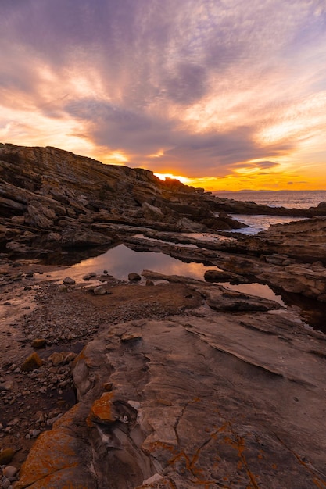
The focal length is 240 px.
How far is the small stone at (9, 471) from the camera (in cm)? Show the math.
Edge pixels: (2, 471), (17, 471)
Real size ≈ 37.7 cm
Apparent size = 17 − 2 = 15 px
Depth = focal length × real size / apparent size = 240 × 37.7 / 15 = 603.2 cm
